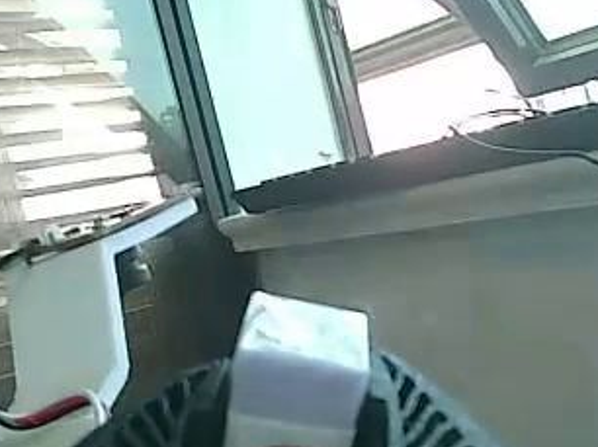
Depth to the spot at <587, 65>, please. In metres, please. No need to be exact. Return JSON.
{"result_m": 0.92}
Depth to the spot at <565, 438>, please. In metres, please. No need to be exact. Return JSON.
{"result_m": 0.57}
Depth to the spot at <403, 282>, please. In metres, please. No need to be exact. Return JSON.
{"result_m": 0.65}
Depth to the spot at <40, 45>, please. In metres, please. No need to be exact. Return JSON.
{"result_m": 0.75}
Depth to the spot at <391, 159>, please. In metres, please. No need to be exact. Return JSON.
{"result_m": 0.58}
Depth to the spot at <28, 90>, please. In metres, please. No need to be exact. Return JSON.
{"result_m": 0.74}
